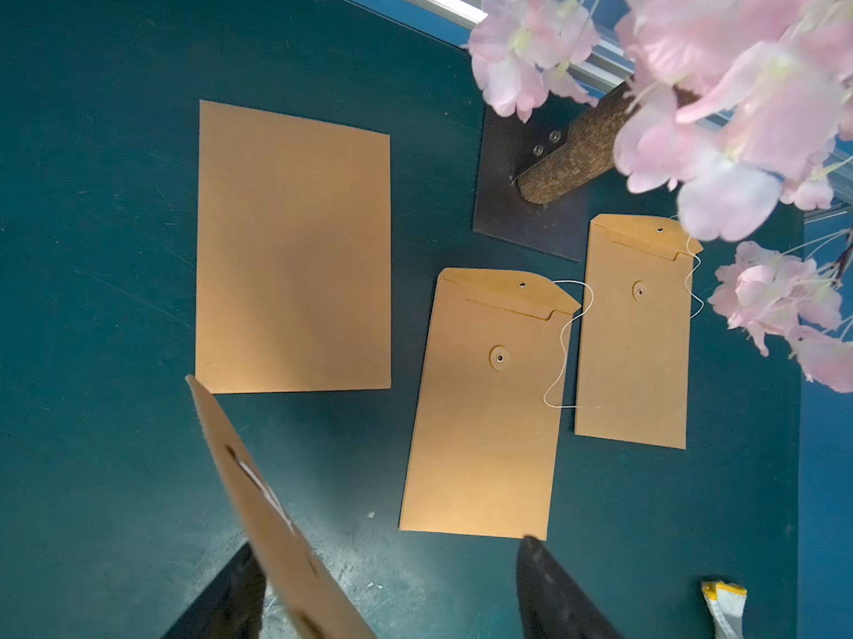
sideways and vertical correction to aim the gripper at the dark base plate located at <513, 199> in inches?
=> Move the gripper 5.2 inches right and 0.9 inches up.
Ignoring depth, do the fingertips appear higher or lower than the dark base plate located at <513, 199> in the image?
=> The fingertips are lower in the image.
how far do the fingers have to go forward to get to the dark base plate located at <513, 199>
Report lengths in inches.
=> 14.3 inches ahead.
